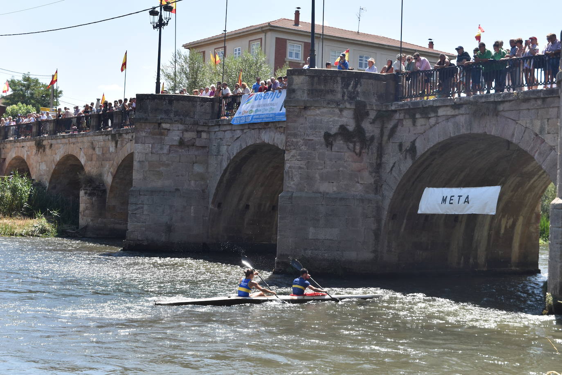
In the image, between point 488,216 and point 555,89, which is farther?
point 488,216

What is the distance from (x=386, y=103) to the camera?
18906 mm

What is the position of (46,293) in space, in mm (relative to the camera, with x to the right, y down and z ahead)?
(-4966, 2251, 16047)

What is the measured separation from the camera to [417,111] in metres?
18.0

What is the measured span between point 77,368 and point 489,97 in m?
10.3

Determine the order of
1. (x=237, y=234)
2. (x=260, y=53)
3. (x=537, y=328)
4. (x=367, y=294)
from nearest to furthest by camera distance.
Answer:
(x=537, y=328) → (x=367, y=294) → (x=237, y=234) → (x=260, y=53)

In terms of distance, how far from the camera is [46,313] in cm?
1381

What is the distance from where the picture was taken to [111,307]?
14602 millimetres

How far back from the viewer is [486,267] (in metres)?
21.6

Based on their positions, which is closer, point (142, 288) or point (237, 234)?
point (142, 288)

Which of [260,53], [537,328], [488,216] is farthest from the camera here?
[260,53]

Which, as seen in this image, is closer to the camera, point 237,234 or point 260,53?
point 237,234

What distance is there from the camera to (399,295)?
16672 mm

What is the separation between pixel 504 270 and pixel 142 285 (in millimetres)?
10742

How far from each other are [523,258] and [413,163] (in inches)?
259

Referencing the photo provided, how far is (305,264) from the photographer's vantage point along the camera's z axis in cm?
1888

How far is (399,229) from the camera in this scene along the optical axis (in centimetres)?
1934

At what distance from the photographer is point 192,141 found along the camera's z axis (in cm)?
2505

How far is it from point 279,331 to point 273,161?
1272cm

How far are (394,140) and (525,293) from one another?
4840 millimetres

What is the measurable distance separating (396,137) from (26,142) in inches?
996

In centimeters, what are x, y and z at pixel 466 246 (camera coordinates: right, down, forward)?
(517, 163, 2103)

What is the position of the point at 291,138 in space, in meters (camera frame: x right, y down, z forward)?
(0.28, -1.25, 19.20)
